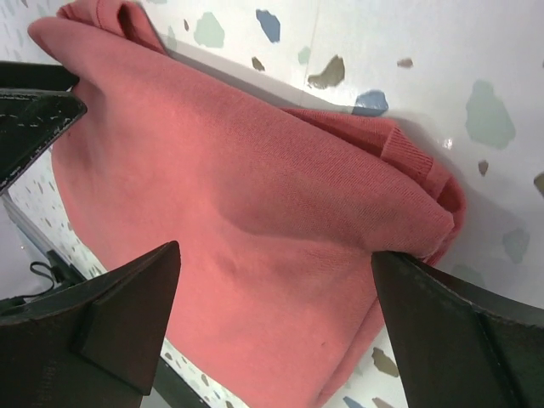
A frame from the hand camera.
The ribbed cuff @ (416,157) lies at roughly 11.8 centimetres from the camera.
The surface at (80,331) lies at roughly 7.5 centimetres from the camera.
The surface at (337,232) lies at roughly 13.4 centimetres from the camera.
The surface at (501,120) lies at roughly 10.5 centimetres from the camera.
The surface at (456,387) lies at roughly 8.0 centimetres from the camera.
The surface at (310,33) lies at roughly 13.3 centimetres from the camera.
